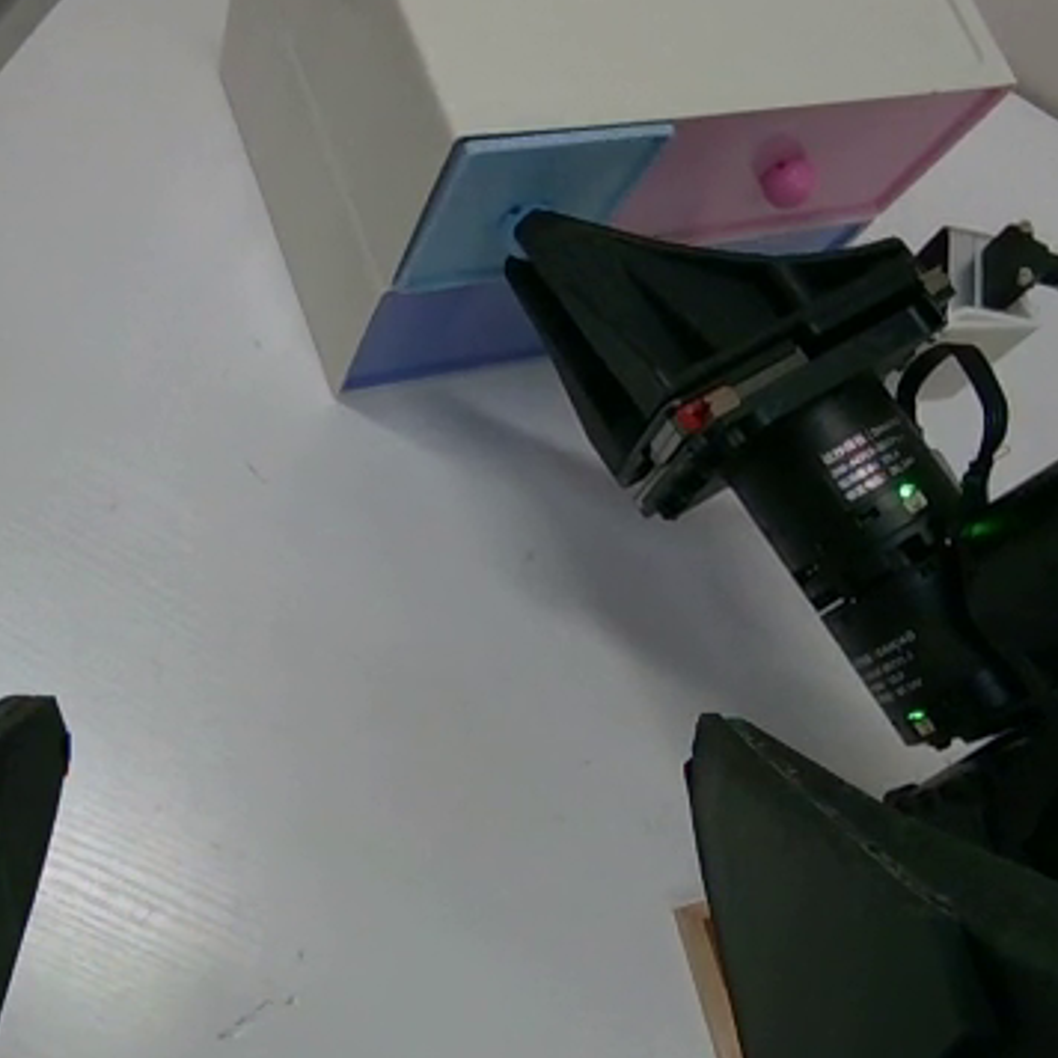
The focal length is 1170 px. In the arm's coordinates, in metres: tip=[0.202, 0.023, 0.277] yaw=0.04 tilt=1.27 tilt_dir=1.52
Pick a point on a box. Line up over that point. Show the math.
Box: pixel (595, 1)
Where the gripper would land: (164, 931)
Offset right in the picture ≈ 0.094 m
Offset up in the picture ≈ 0.270 m
Picture right, in the arm's axes = (cos(yaw), sin(yaw)) = (cos(0.04), sin(0.04)) = (0.999, 0.040)
Picture up, in the arm's axes = (-sin(yaw), cos(yaw)) = (-0.040, 0.999)
Move = offset right × picture right + offset up × picture up = 0.094 × (0.999, 0.040) + 0.270 × (-0.040, 0.999) = (0.083, 0.273) m
Target = tip + move = (0.202, 0.023) + (0.083, 0.273) = (0.285, 0.296) m
Length of the move = √(0.083² + 0.273²) = 0.285 m
Lined up already (within 0.02 m)? 0.285 ≥ 0.02, so no
